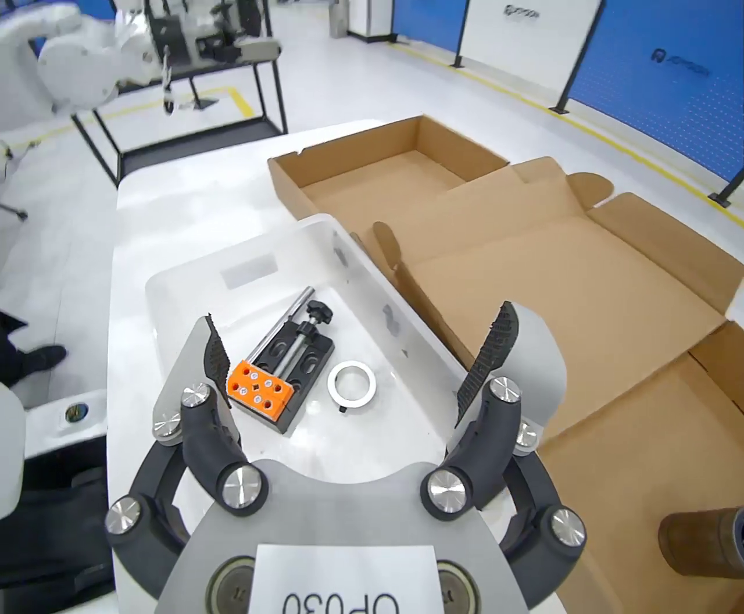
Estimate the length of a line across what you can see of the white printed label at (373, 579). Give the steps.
Actual size ≈ 3.2 cm
Opposite edges: (253, 579), (438, 579)
Apparent size = 438 - 253 = 185 px
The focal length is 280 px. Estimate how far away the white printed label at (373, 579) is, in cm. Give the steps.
Depth = focal length · actual size / apparent size = 280 · 3.2 / 185 = 4.8 cm
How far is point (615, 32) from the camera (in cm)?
169.0
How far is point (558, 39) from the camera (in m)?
2.025
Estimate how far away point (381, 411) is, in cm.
28.1
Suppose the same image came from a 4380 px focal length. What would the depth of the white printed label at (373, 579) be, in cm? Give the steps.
Depth = focal length · actual size / apparent size = 4380 · 3.2 / 185 = 75.8 cm
